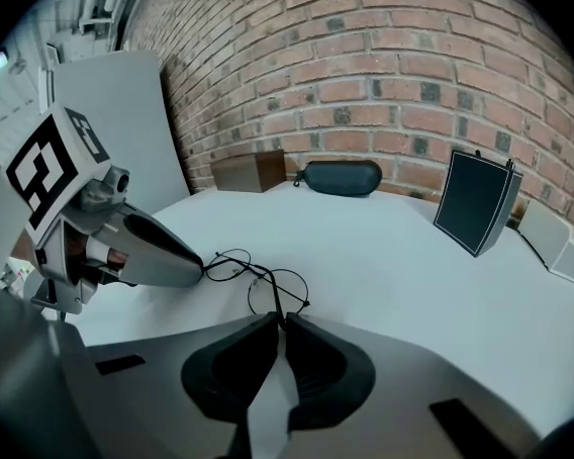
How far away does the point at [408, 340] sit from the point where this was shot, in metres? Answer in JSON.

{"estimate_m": 0.08}

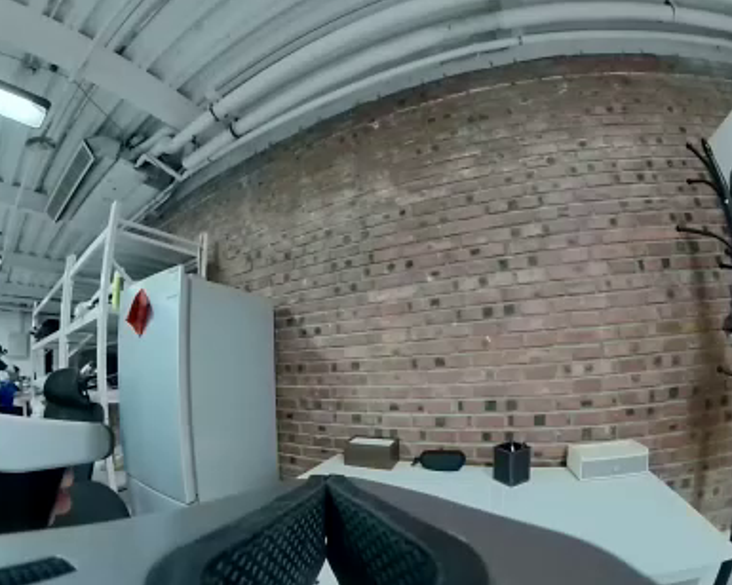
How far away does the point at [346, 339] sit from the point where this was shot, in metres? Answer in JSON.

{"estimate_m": 1.26}

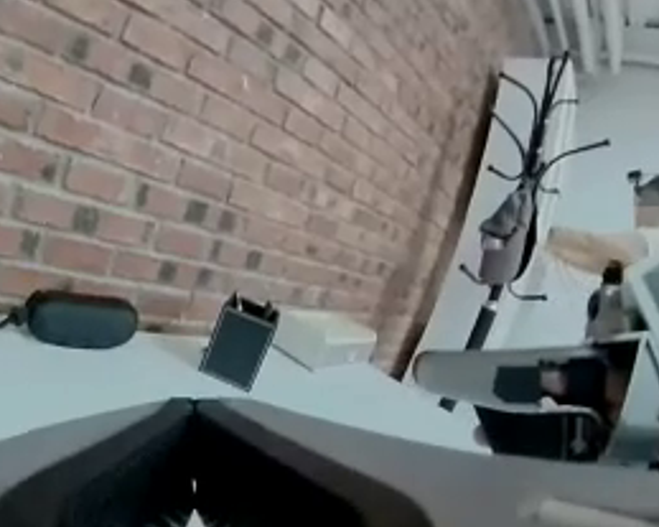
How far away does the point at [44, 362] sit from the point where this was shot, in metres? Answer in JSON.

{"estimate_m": 0.38}

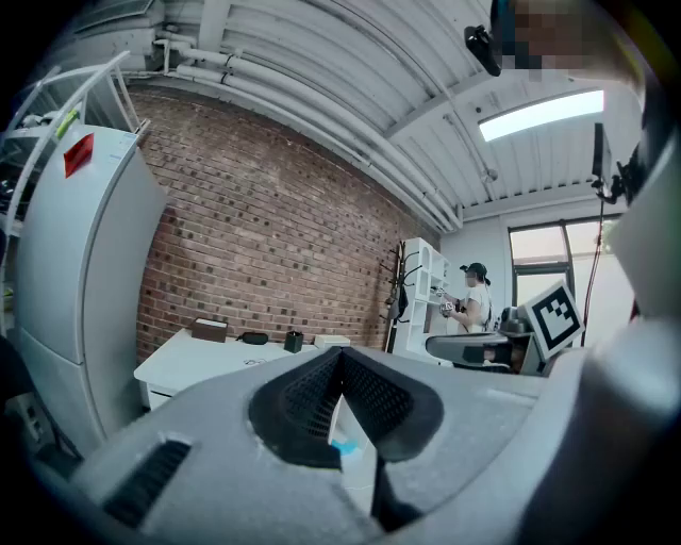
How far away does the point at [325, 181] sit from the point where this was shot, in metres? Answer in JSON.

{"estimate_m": 1.36}

